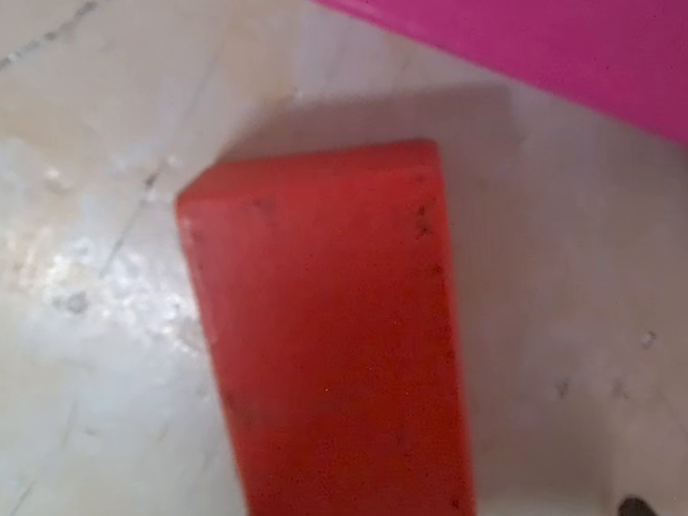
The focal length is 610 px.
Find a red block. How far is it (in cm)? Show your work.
Pixel: (337, 375)
Opposite edges: (220, 399), (461, 371)
Apparent size = sqrt((461 - 220)**2 + (399 - 371)**2) = 243 px
Actual size ~ 3.0 cm
Distance from the camera = focal length * actual size / apparent size = 610 * 3.0 / 243 = 7.5 cm
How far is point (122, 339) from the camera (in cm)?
8.6
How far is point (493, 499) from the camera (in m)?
0.100
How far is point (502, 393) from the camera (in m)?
0.094
